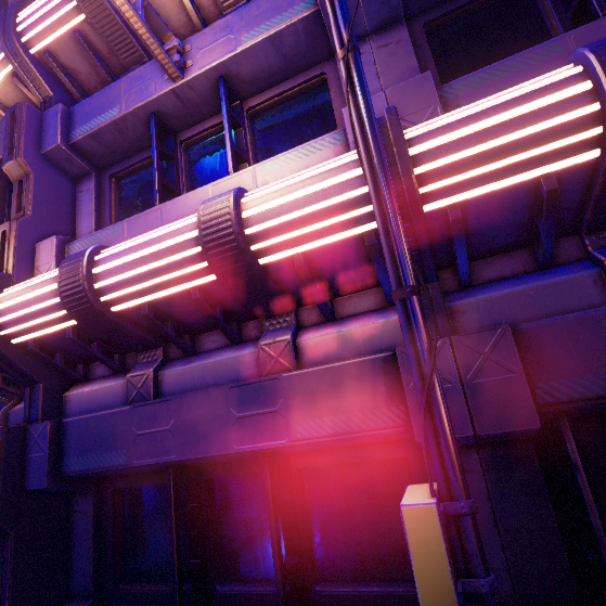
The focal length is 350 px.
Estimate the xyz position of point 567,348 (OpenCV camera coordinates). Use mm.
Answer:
(1946, 337, 2453)

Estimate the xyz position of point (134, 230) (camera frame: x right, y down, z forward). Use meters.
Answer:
(-2.11, -0.91, 4.52)

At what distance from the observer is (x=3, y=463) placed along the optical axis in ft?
13.2

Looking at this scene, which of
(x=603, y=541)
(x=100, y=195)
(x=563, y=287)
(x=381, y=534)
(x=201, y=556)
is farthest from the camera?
(x=100, y=195)

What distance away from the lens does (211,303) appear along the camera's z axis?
148 inches

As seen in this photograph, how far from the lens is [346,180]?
286cm

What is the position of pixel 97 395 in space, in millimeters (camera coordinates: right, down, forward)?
(-2648, 1200, 4564)

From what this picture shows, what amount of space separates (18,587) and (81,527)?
705mm

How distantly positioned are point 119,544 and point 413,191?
17.3 feet

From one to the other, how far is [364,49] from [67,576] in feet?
24.1

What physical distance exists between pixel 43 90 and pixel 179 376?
5493 millimetres

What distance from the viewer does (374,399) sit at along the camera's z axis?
9.56 ft

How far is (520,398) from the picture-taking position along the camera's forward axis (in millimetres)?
2387

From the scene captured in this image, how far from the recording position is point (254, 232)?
3.14m

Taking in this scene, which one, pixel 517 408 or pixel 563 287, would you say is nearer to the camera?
pixel 517 408

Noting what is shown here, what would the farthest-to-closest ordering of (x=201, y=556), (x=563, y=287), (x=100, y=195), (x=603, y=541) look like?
(x=100, y=195) → (x=201, y=556) → (x=563, y=287) → (x=603, y=541)

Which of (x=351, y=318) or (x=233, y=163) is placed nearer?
(x=351, y=318)

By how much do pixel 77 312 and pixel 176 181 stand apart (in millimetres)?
2312

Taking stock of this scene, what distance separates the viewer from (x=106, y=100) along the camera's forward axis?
5.35 metres

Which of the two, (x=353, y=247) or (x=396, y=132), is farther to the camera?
(x=353, y=247)

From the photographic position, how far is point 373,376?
2959mm

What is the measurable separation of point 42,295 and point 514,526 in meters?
5.21

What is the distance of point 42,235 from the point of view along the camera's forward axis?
517 cm
